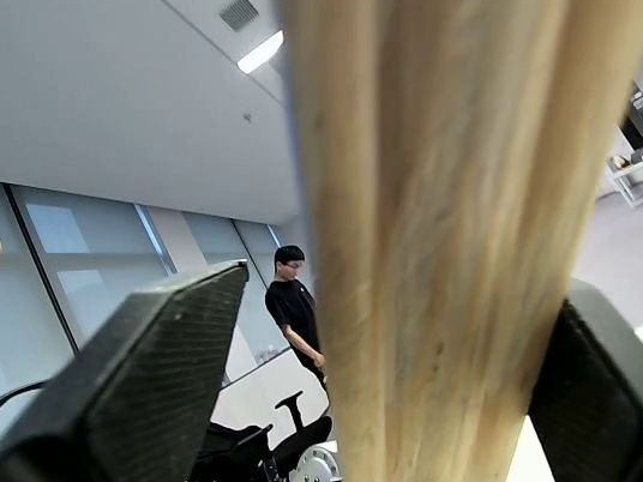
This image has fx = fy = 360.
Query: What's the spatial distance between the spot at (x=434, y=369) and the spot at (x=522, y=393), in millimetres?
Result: ~19 millimetres
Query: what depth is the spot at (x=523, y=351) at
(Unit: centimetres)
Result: ~6.3 centimetres
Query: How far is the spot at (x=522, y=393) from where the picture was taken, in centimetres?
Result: ~6.8 centimetres
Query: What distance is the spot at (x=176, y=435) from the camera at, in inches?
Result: ~2.8 inches
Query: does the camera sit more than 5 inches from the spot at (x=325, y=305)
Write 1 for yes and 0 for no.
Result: 0
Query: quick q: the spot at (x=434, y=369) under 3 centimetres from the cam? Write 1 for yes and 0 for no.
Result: 0
